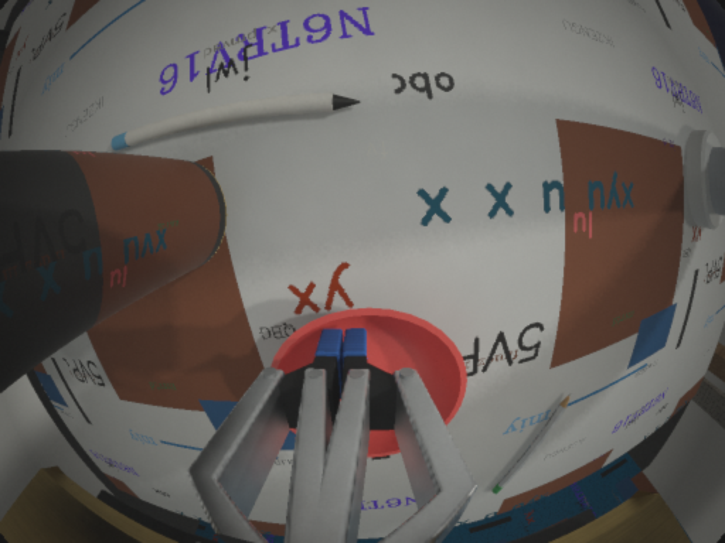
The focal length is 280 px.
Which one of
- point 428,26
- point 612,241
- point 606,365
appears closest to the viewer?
point 428,26

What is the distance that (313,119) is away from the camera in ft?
0.35

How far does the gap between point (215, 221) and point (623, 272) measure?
0.768 feet

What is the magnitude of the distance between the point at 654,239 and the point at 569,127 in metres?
0.12

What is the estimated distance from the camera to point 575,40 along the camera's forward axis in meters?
0.09

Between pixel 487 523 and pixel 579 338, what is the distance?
50.5cm

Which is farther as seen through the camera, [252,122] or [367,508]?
[367,508]

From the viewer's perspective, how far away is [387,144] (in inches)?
4.29

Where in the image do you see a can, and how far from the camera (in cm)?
(92, 241), 4.1 cm

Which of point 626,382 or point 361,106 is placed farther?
point 626,382

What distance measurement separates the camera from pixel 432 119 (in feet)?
0.35

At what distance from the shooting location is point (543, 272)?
125mm

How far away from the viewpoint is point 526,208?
11.6 centimetres

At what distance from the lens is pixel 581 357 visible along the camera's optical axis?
0.464 ft

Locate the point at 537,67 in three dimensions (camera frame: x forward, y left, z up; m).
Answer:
(0.095, -0.090, 0.105)

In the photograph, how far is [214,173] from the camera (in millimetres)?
111

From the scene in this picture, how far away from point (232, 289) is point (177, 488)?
279mm

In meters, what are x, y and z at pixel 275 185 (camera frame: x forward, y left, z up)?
(0.113, 0.038, 0.037)

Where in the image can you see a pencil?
[533,444]
